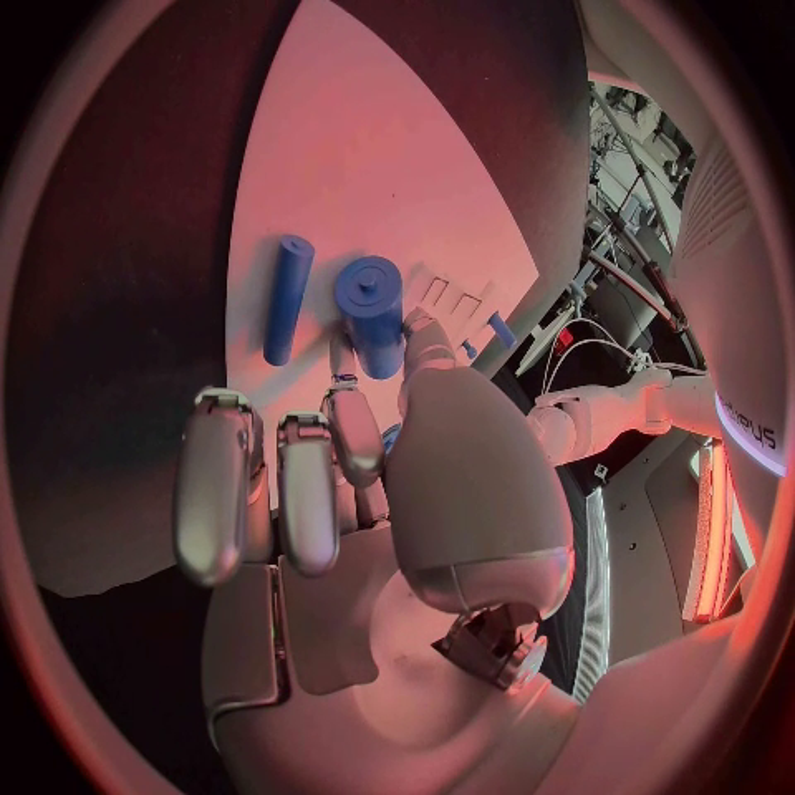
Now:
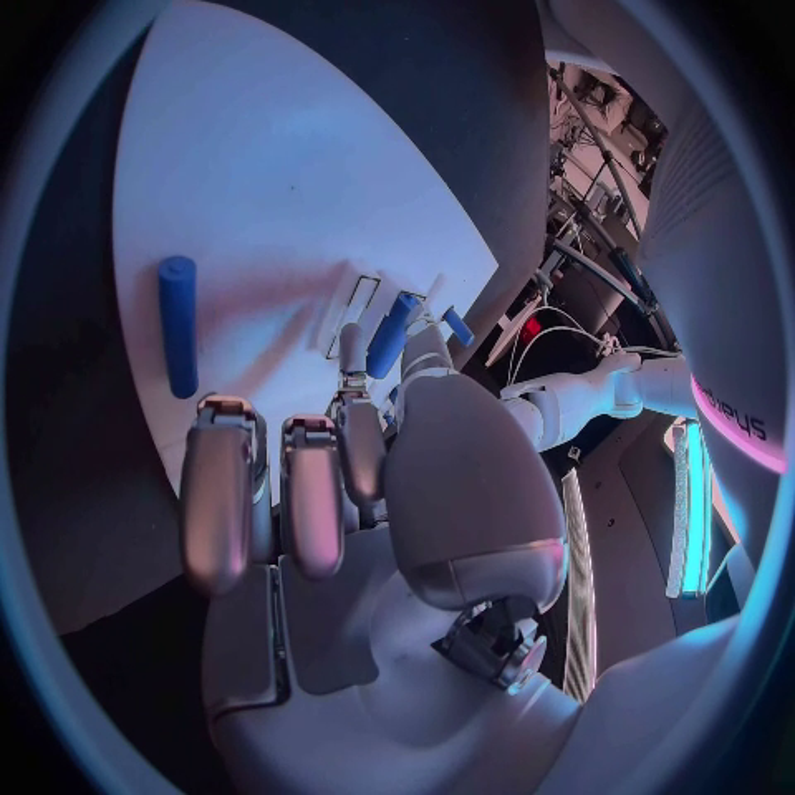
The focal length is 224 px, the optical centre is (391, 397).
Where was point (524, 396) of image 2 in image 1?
[558, 406]
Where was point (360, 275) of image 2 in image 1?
[434, 276]
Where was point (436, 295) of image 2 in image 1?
[486, 300]
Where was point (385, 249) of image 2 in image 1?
[452, 255]
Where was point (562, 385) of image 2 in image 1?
[594, 397]
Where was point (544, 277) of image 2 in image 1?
[578, 287]
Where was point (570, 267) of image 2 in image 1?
[604, 279]
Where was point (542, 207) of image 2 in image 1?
[580, 221]
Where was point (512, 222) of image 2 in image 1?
[554, 235]
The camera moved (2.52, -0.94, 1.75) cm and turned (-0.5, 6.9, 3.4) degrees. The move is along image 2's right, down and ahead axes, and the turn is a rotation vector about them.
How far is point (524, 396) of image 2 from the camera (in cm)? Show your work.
In image 1: (558, 406)
Lens distortion: too large to triangulate
Depth ≈ 37.2 cm
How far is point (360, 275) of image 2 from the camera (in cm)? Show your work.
In image 1: (434, 276)
Lens distortion: too large to triangulate
Depth ≈ 11.9 cm
